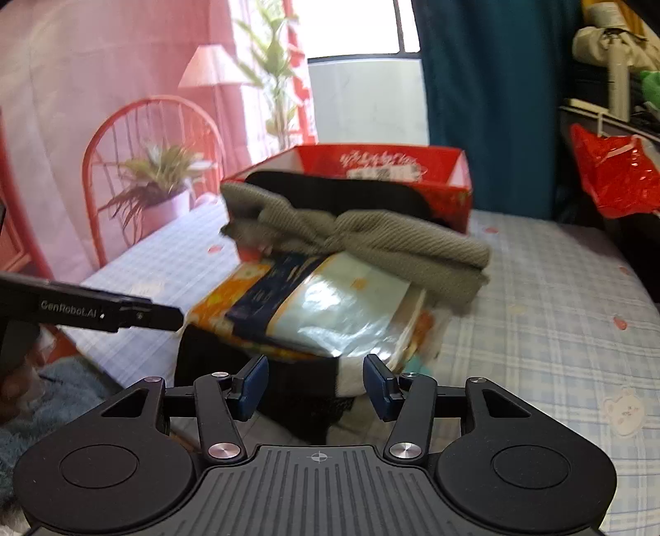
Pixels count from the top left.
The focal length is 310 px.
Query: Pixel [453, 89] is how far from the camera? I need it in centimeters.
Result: approximately 46.2 centimeters
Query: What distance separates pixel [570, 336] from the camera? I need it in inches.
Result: approximately 9.7 inches
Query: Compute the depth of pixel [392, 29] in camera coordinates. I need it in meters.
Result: approximately 1.533 meters
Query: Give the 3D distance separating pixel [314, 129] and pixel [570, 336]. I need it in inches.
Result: approximately 44.6 inches
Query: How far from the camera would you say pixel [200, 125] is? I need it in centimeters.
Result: approximately 66.7 centimeters
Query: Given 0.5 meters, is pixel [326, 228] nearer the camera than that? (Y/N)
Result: Y
